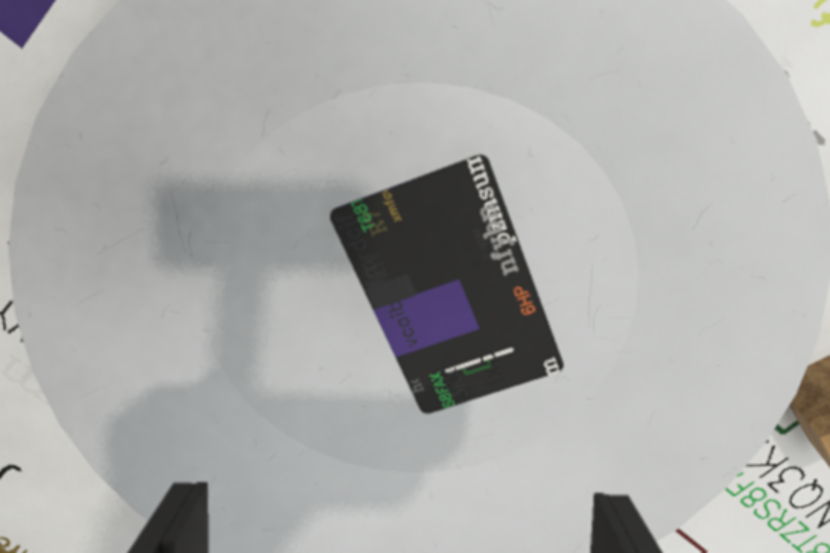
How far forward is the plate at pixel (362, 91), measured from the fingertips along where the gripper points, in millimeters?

approximately 106 mm

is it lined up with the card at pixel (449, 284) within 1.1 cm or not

no

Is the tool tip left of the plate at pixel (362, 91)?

no

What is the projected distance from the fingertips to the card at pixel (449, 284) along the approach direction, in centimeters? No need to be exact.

approximately 12 cm

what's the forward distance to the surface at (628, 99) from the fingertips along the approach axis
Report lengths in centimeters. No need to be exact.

approximately 10 cm

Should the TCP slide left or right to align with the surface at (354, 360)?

left

